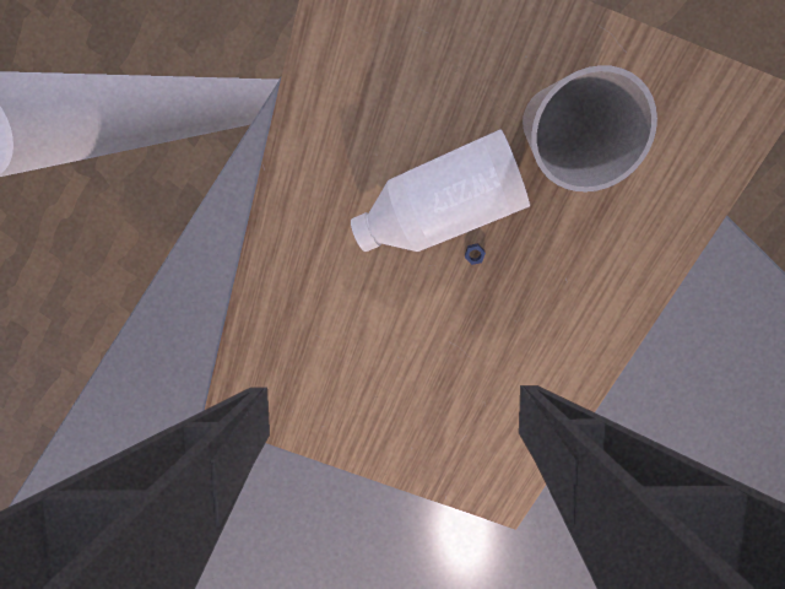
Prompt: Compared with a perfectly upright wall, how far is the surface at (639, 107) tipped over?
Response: 6 degrees.

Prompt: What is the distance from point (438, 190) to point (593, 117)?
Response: 12.9 cm.

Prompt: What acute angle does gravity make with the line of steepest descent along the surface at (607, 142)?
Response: 6 degrees.

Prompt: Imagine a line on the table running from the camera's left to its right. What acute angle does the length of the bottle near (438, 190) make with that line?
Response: 25 degrees.

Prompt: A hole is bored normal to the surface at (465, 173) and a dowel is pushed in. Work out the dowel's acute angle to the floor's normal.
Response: 32 degrees.

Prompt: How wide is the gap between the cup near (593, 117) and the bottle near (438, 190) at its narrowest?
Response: 1.3 cm.

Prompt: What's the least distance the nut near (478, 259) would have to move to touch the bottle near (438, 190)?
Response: 2.7 cm.

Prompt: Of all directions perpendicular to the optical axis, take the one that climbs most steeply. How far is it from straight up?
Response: 66 degrees.

